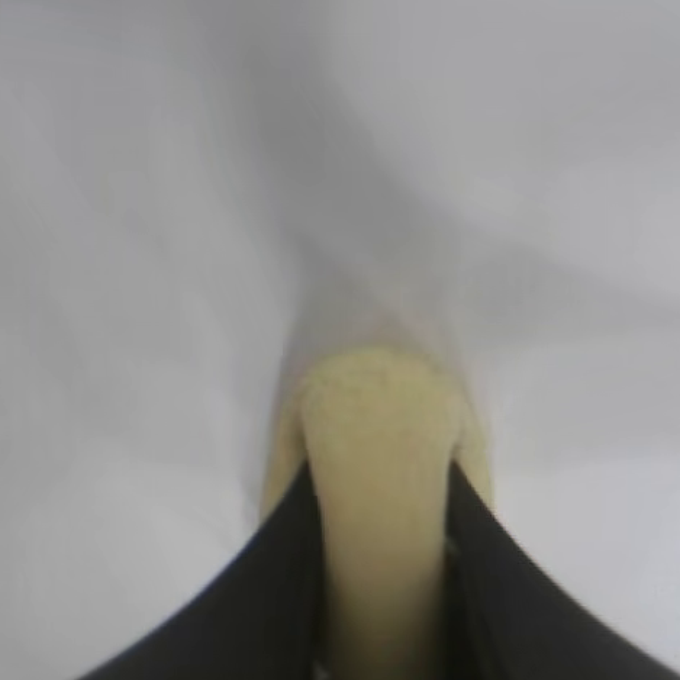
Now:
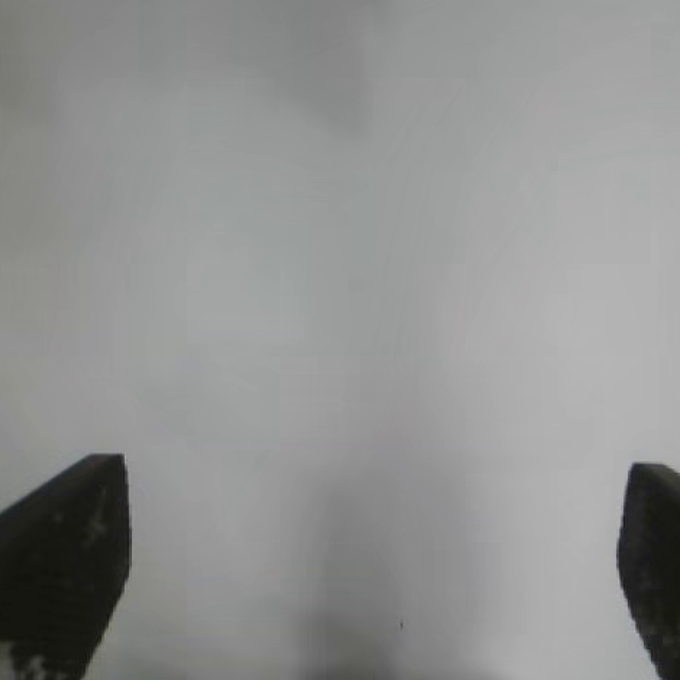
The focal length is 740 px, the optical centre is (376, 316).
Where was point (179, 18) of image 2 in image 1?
[217, 429]
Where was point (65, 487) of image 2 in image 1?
on the gripper
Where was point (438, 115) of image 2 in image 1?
[642, 554]
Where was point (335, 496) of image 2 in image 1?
out of view
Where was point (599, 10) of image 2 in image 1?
out of view
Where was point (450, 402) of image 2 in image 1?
out of view
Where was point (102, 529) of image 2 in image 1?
on the gripper
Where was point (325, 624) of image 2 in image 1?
out of view
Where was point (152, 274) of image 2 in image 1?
out of view
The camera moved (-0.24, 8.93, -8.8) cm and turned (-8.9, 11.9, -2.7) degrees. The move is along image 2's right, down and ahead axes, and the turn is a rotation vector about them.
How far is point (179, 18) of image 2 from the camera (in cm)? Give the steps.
Same point in image 1: (217, 429)
Lens distortion: small
Without the rotation = (217, 429) rotated by (8.9, -11.9, 2.7) degrees = (46, 305)
Shift in y = 305 - 18 = 287 px
Pixels from centre = 305 - 316 = -11 px
Depth = (focal length × move down - pixels from centre × move ahead) / shift = (740 × 8.93 - (-11) × (-8.8)) / 287 = (6608.2 - 96.8) / 287 = 6511.4 / 287 = 22.7 cm
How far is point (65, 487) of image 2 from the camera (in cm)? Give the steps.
Same point in image 1: it moves with the camera, so can't triangulate
Depth by eye ≈ 10.2 cm
